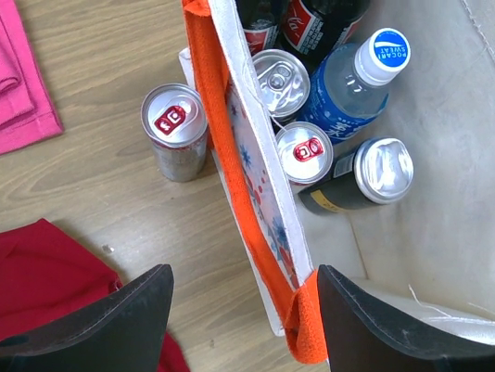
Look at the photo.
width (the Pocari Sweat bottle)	5.6 cm
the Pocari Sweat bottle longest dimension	8.8 cm
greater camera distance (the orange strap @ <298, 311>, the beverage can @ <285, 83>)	The beverage can
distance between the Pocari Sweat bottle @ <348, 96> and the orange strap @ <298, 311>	17.2 cm
